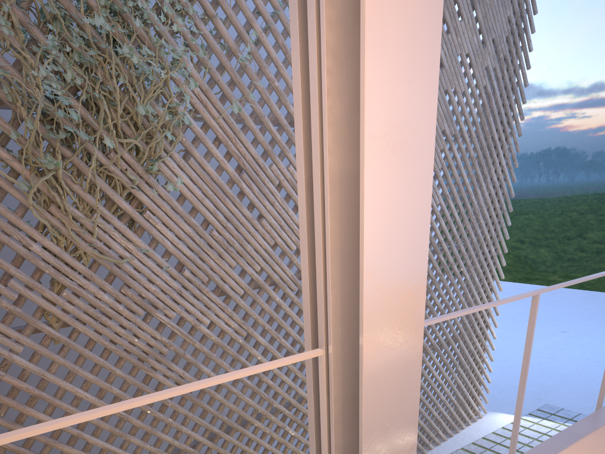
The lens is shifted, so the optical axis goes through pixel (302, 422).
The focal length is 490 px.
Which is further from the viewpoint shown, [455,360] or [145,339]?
[455,360]

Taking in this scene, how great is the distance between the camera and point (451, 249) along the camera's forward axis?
3.80 meters

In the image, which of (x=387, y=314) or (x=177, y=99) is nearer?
(x=387, y=314)

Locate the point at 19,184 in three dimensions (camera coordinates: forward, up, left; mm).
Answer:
(1685, 824, 982)

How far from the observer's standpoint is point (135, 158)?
1964 millimetres

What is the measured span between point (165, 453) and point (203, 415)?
299 millimetres

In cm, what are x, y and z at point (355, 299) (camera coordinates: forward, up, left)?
(85, 22, -9)

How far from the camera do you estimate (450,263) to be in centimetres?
378

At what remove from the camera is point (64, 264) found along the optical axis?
1.88m

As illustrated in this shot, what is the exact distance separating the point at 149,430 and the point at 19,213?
1.02 metres

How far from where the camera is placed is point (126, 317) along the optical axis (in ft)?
6.92

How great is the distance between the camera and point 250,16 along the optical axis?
6.93 ft

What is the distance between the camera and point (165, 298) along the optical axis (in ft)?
7.23

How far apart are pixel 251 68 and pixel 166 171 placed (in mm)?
645

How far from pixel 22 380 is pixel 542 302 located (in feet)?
32.3

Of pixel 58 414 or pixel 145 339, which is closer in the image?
pixel 145 339

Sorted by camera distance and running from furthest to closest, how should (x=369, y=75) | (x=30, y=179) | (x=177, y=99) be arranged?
(x=177, y=99) → (x=30, y=179) → (x=369, y=75)

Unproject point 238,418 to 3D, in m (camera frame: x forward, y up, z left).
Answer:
(2.79, 0.02, 0.36)

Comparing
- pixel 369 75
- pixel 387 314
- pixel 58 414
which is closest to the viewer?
pixel 369 75

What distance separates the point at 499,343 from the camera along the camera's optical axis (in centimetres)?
722

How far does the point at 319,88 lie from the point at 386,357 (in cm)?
41

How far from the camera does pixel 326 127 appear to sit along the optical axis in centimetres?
72

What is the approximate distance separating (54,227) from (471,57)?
3.01 metres
